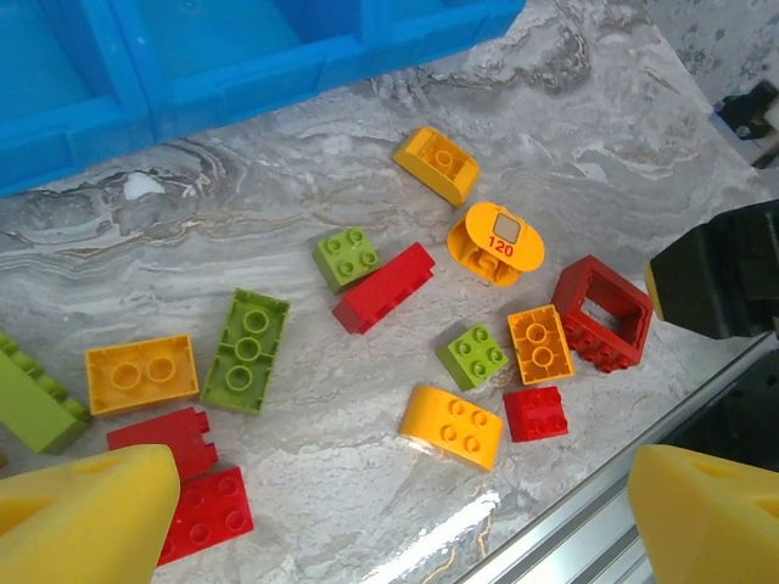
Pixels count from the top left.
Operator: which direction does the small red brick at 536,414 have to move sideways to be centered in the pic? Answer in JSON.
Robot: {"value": "left"}
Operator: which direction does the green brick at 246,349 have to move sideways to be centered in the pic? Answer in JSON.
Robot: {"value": "right"}
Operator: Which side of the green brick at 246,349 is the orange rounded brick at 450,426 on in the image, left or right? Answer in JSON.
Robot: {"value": "right"}
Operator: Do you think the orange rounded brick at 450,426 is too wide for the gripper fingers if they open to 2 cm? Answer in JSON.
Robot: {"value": true}
